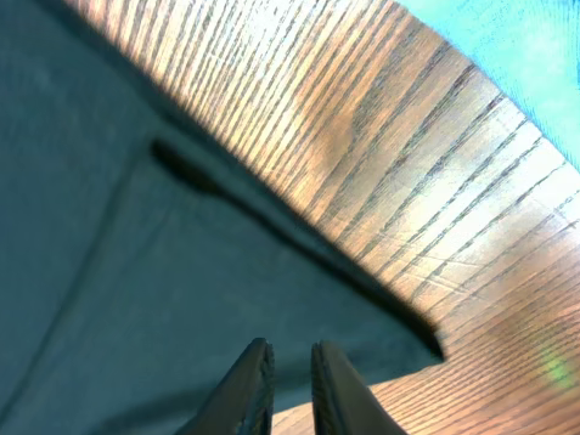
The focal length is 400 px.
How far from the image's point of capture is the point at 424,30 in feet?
0.352

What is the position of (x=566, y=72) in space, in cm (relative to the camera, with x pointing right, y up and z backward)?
(6.9, 3.6, -9.7)

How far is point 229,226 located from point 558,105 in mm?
117

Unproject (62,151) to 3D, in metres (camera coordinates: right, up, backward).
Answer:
(-0.089, 0.026, -0.154)

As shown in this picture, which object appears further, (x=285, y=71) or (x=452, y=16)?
(x=285, y=71)

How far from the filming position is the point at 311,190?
0.145 m

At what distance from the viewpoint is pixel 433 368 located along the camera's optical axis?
0.193m

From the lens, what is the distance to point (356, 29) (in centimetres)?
11.1

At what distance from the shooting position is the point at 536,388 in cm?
18.8

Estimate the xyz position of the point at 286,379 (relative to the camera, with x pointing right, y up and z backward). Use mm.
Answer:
(-2, -88, -214)

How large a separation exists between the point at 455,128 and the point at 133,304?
168 mm

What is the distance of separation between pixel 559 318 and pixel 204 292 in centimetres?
15.2

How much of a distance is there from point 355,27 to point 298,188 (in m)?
0.058

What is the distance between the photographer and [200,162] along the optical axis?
0.478ft

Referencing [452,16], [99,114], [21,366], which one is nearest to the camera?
[452,16]

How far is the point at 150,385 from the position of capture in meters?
0.242

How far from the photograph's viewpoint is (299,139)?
0.134 meters

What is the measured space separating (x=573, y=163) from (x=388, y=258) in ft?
0.227

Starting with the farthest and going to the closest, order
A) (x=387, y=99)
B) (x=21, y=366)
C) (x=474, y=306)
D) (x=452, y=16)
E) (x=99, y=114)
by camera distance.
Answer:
(x=21, y=366)
(x=474, y=306)
(x=99, y=114)
(x=387, y=99)
(x=452, y=16)

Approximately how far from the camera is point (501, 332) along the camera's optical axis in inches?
6.71

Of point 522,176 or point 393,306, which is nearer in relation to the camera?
point 522,176

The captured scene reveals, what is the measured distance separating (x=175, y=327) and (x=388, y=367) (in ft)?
0.361

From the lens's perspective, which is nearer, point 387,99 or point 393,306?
point 387,99
